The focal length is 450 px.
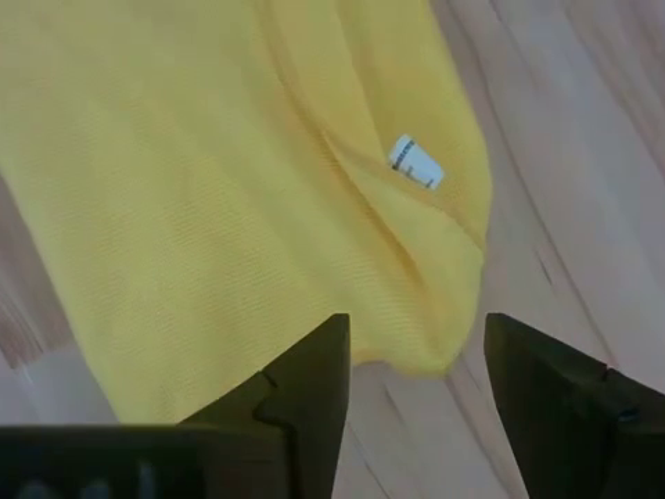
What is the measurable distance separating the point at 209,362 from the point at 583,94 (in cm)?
19.9

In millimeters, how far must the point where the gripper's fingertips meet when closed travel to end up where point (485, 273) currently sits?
96

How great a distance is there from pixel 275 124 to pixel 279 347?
0.090 metres

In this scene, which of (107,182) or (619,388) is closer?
(619,388)

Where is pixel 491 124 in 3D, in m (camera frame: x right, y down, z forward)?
(0.070, -0.055, 0.192)

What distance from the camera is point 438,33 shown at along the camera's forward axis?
0.187 m

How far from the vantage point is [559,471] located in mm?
70

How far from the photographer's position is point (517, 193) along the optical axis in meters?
0.192

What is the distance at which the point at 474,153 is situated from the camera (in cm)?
18.3

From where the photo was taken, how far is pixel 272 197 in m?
0.183

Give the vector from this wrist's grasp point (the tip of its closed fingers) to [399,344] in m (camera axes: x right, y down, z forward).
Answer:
(0.006, 0.018, 0.066)

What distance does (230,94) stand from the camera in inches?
7.35

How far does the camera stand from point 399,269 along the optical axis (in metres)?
0.174

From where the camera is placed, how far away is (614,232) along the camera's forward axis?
19.1 cm

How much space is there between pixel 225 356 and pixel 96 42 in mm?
140

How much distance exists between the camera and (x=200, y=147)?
0.616 feet

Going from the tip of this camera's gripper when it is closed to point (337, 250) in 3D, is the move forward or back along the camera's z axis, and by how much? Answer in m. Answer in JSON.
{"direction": "forward", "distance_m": 0.070}

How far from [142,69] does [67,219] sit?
0.068 meters

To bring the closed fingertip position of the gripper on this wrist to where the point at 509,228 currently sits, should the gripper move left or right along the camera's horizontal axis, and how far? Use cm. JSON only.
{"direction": "right", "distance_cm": 5.7}

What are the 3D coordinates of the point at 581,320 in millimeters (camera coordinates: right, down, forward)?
(111, 32, 190)

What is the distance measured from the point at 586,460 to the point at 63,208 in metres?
0.201

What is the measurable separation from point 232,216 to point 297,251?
30mm

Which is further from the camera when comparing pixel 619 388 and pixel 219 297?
pixel 219 297

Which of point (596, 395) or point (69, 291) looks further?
point (69, 291)

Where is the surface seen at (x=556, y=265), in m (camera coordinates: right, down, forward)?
(0.099, 0.007, 0.191)
